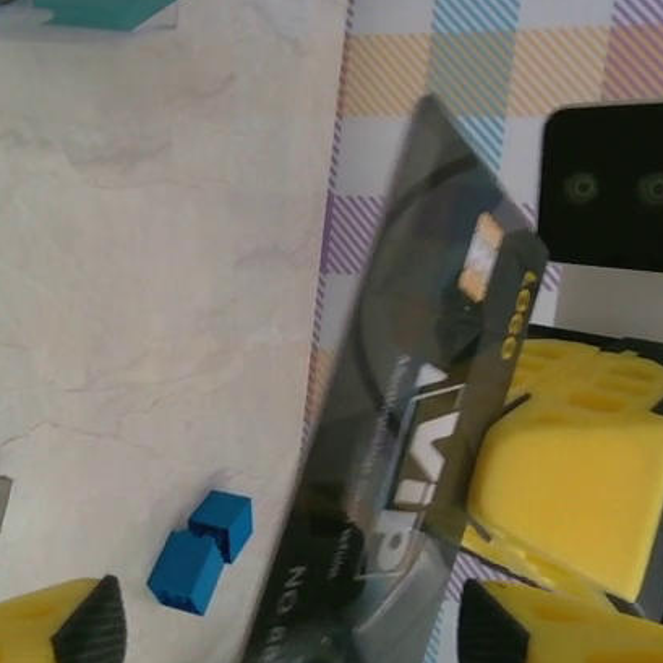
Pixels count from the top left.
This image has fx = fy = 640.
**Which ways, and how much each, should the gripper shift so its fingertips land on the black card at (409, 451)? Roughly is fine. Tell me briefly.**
Move 2 cm to the right, 2 cm up and 1 cm forward.

